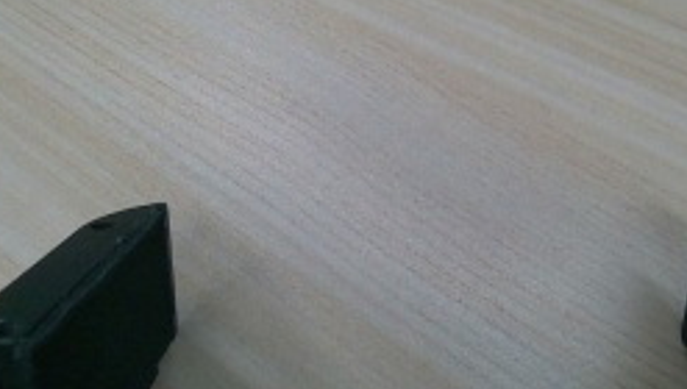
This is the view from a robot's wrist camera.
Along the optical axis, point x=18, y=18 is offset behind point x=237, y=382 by 3.9 cm.
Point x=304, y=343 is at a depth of 10.3 cm.
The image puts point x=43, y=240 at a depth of 11.5 cm.
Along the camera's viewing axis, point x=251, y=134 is 12.3 cm out.
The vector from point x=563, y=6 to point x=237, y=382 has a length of 10.6 cm.
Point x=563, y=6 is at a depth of 13.5 cm.
